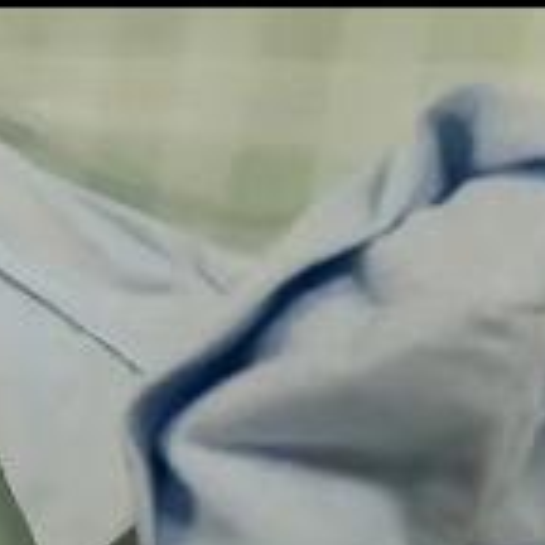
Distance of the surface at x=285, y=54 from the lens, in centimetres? About 42.3 cm.
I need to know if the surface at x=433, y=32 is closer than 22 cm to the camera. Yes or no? No.
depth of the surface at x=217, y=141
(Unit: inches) About 16.9 in.
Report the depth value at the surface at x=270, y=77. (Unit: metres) About 0.424 m.
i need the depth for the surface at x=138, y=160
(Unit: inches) About 17.4 in.
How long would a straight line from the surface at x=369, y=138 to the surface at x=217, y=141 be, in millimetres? About 74 mm.
